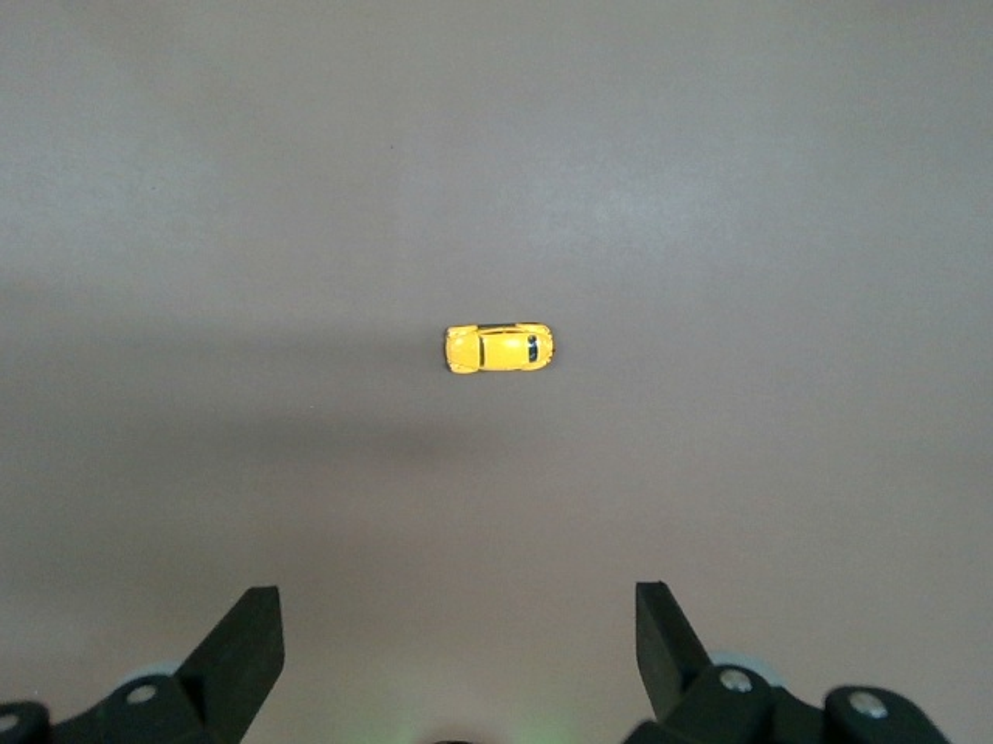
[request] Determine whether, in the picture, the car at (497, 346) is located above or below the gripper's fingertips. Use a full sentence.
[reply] The car at (497, 346) appears above the gripper's fingertips in the picture.
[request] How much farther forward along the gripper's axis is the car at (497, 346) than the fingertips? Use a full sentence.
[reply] Depth-wise, along the approach, the car at (497, 346) lies in front of the fingers by 419 mm.
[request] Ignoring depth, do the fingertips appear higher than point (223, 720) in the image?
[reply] Yes.
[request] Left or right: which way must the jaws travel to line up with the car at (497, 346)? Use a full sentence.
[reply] To bring the tool in line with the car at (497, 346), nudge it right.
